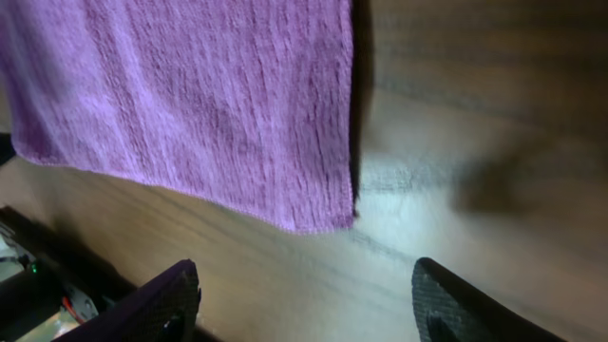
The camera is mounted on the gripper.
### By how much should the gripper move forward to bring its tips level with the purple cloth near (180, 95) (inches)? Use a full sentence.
In the gripper's forward direction, the gap from the tips to the purple cloth near (180, 95) measures 2.9 in.

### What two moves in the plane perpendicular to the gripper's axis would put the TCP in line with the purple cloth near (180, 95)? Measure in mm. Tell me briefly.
Move the gripper 57 mm left and 43 mm up.

